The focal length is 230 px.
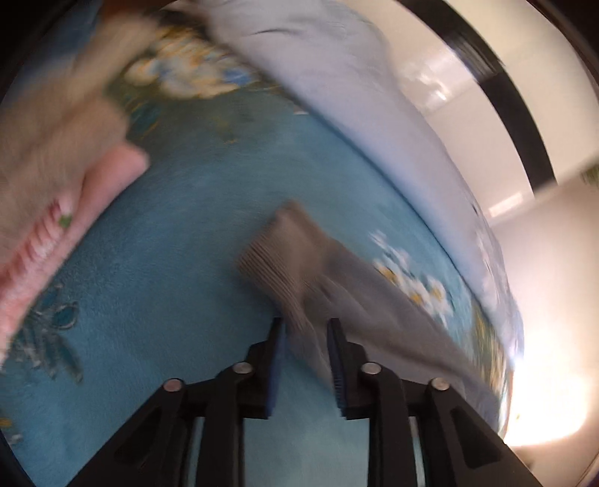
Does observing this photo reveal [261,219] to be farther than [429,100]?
No

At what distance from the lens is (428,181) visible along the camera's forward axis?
1.214 ft

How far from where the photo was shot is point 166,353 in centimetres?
11.1

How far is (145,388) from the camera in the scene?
9.5cm

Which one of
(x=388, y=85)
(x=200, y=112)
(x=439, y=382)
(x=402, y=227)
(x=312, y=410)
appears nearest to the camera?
(x=439, y=382)

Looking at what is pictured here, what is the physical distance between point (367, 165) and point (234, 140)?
22.7 cm

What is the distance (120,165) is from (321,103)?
306 mm

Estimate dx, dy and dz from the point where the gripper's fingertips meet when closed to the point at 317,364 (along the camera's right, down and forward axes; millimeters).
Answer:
(11, 41, 33)

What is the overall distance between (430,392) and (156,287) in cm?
15.0

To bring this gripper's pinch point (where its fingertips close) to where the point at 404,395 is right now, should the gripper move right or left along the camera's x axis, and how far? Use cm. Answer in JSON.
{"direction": "right", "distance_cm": 3.3}

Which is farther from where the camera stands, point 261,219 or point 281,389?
point 261,219

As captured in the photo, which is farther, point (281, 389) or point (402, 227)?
point (402, 227)

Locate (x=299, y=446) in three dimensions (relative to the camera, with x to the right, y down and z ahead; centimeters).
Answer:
(-0.3, 13.5, 13.2)

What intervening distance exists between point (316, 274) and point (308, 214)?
0.194ft

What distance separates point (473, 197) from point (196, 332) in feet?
4.764

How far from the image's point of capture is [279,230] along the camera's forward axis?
0.181 m

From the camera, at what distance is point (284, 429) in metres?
0.133

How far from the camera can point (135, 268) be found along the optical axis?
116 mm

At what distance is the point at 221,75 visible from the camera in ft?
0.750

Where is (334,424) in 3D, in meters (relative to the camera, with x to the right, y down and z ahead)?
(0.026, 0.132, 0.156)

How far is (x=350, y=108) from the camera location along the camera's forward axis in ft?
1.001

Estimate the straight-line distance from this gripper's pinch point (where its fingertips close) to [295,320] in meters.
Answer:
0.029

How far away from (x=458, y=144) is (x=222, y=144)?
1.683m

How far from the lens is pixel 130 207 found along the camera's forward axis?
124mm

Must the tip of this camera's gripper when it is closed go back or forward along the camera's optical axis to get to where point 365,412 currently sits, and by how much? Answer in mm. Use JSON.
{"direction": "back", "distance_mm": 66}

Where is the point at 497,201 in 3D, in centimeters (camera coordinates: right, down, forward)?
(155.4, -50.3, 130.6)

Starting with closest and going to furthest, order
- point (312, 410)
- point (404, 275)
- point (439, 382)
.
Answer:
point (439, 382)
point (312, 410)
point (404, 275)
